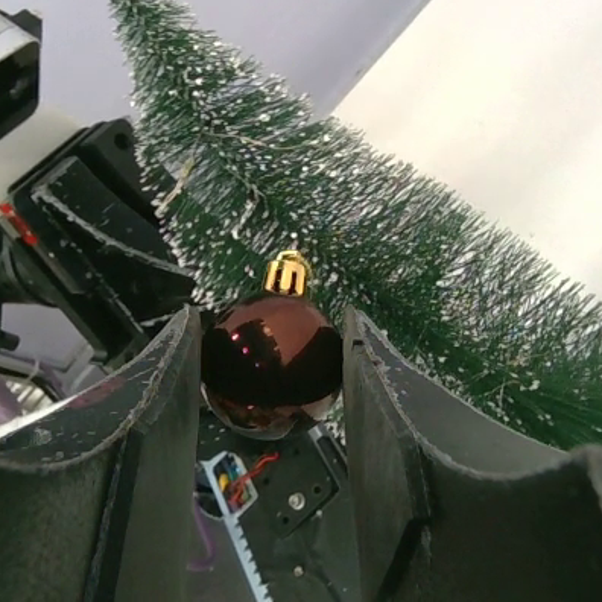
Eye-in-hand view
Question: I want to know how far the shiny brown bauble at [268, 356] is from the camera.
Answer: 5.4 in or so.

